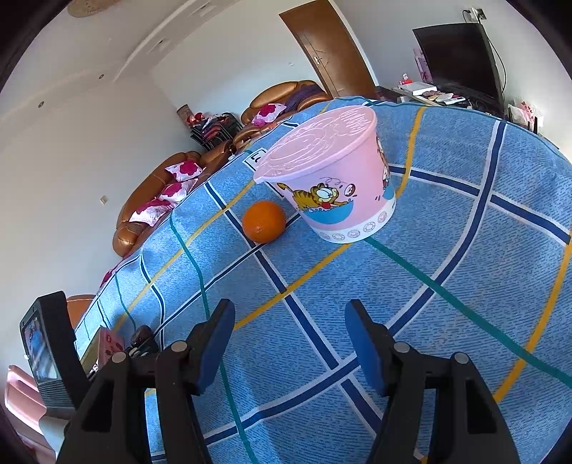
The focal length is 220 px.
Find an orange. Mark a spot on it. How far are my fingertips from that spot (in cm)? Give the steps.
Where the fingertips would meet: at (290, 306), depth: about 12.9 cm
Orange: at (265, 220), depth: about 21.7 cm
Forward = object depth - fingertip depth = 21.7 - 12.9 = 8.8 cm
Right of the fingertips: about -2.4 cm
Down from the fingertips: about -6.2 cm
Total distance = sqrt(forward^2 + right^2 + down^2) = sqrt(8.8^2 + (-2.4)^2 + (-6.2)^2) = 11.0 cm
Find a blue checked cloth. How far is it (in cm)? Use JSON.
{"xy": [463, 240], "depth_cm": 11.5}
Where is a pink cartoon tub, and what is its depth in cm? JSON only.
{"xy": [330, 168], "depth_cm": 12.5}
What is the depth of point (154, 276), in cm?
27.1
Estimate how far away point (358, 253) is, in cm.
16.6
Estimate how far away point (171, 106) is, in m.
3.13
